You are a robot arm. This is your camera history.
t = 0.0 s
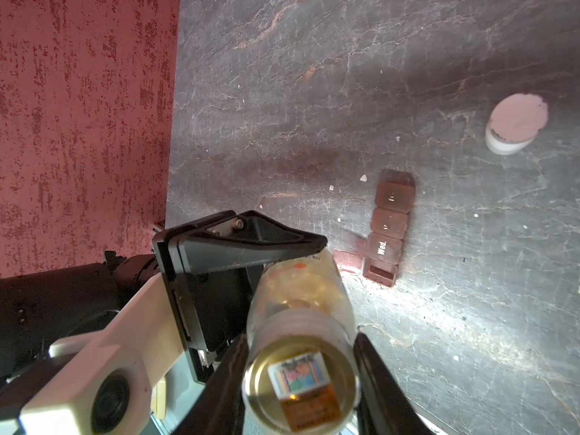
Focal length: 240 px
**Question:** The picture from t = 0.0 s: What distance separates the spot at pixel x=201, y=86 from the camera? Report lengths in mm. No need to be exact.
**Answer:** 516 mm

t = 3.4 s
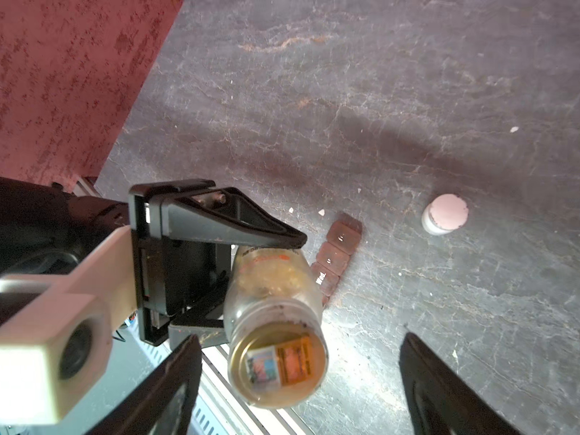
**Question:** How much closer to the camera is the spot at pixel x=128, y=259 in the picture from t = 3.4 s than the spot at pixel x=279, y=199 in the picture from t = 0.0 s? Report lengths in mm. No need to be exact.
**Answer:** 256 mm

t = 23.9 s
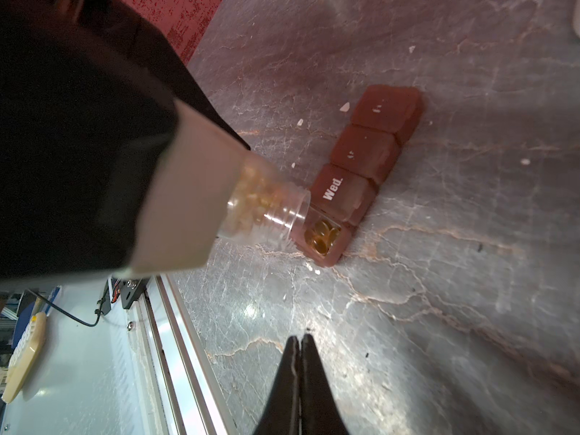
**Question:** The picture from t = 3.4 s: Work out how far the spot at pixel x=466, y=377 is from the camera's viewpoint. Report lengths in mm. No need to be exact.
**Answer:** 264 mm

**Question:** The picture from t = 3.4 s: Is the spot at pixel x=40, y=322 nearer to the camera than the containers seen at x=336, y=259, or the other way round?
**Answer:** the spot at pixel x=40, y=322

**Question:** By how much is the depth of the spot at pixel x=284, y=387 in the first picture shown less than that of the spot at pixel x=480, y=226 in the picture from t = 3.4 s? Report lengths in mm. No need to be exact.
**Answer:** 194 mm

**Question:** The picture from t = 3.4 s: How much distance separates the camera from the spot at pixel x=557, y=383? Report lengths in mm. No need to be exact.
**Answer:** 234 mm

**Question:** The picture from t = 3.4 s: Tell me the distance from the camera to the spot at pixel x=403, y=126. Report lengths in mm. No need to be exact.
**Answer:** 319 mm

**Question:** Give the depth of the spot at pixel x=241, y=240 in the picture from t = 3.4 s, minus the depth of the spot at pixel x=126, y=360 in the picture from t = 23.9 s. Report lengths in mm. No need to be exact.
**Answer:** -160 mm

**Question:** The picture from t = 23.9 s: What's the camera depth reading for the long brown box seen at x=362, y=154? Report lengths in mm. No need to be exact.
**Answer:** 149 mm

